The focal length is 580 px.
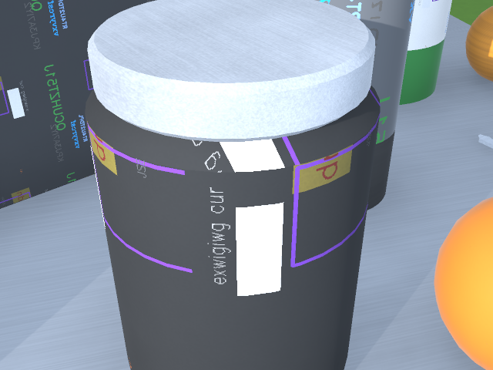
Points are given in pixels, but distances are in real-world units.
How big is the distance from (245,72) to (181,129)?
0.065 feet

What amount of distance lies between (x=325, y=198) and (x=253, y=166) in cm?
2.4

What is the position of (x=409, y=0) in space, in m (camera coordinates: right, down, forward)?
(0.071, -0.080, 0.253)

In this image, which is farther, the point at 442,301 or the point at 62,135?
the point at 62,135

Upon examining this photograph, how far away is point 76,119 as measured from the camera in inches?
12.38

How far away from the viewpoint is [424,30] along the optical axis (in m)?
0.386

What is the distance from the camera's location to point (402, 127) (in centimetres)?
38.4

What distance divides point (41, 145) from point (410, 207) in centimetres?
19.9

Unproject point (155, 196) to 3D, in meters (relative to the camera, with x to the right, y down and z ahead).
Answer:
(-0.023, 0.003, 0.145)

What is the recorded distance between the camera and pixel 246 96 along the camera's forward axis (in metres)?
0.129

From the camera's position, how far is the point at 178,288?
0.160 meters

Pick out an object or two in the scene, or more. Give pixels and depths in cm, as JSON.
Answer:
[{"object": "jar", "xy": [234, 179], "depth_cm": 13.7}]

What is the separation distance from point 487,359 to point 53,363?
0.158 metres

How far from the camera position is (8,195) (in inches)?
12.14

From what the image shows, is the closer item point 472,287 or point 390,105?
point 472,287

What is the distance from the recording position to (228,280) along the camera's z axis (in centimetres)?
15.5

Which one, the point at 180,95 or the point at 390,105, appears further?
the point at 390,105

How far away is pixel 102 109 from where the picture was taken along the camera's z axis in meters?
0.155
